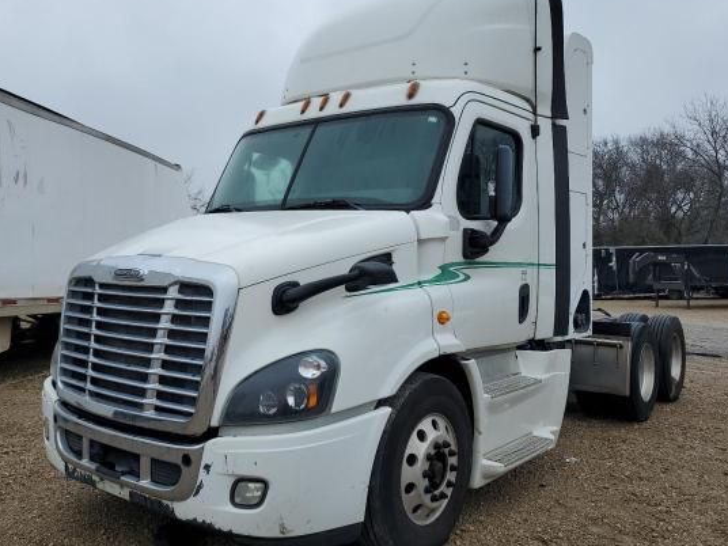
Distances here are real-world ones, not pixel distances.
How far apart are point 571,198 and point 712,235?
54291 millimetres

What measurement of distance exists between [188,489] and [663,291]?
2746cm

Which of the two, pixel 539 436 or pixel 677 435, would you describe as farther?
pixel 677 435

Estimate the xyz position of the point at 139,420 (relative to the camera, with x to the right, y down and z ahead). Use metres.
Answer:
(-1.07, 0.70, 3.15)

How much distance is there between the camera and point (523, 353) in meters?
4.89

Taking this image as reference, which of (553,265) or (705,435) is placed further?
(705,435)

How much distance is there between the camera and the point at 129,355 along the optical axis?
3.24 meters

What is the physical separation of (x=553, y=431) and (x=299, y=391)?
2663mm

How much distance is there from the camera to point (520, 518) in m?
4.28

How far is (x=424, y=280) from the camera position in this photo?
3795 mm

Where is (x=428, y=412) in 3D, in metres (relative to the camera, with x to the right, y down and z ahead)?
(0.35, 0.75, 3.62)

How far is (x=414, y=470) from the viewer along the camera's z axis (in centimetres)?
353

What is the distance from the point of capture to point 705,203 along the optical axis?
53946 mm

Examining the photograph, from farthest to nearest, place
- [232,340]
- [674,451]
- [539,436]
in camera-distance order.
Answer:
1. [674,451]
2. [539,436]
3. [232,340]

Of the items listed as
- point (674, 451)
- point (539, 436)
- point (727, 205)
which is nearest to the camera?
point (539, 436)

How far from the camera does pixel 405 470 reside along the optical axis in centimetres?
348

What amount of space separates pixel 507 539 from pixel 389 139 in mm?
2514

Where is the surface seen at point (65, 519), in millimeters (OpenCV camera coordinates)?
(-1849, 1527, 4100)

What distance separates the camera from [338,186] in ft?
13.8

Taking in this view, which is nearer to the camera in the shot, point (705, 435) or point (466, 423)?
point (466, 423)

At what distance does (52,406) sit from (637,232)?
2116 inches

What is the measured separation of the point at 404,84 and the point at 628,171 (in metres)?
59.2

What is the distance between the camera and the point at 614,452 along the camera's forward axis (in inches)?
230
